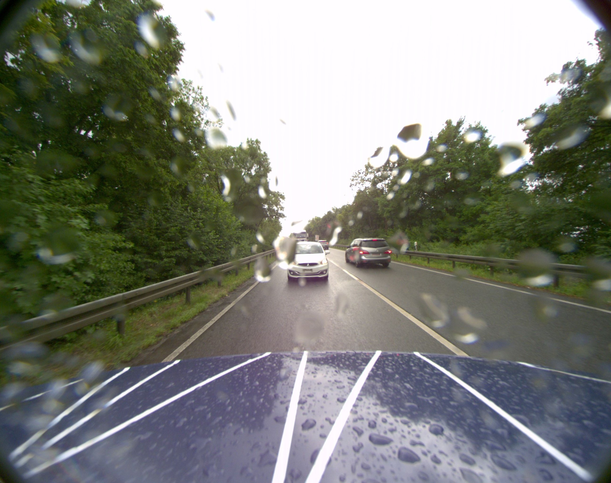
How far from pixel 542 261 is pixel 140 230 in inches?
596

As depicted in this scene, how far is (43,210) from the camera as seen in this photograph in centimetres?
411

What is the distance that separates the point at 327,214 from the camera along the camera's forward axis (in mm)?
71903

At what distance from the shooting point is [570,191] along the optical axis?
953cm

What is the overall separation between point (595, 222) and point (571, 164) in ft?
11.1

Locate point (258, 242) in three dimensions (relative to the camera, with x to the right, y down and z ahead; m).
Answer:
(-5.04, -0.17, 22.16)

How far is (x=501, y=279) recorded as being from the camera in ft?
28.4

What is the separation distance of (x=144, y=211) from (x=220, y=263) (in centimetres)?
366

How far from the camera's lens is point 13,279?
3.67 metres

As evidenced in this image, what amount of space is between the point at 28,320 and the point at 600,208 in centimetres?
1371

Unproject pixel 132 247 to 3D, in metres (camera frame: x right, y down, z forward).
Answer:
(-5.37, 0.12, 6.63)

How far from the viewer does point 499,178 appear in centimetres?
1416

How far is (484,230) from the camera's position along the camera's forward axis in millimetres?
13875

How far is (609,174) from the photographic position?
7604 mm

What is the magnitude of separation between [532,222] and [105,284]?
14710 mm

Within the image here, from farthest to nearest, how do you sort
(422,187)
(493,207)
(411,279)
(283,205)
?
(283,205)
(422,187)
(493,207)
(411,279)

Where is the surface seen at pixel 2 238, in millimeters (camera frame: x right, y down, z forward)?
(-4613, -83, 3252)

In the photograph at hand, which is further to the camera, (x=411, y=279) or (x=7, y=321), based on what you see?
(x=411, y=279)

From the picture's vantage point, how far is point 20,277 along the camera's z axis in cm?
306

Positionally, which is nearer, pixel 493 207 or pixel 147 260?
pixel 147 260

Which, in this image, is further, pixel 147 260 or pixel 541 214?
pixel 541 214

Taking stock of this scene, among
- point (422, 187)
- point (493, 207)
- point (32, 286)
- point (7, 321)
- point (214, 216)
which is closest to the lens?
point (7, 321)

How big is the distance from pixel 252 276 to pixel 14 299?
7202mm
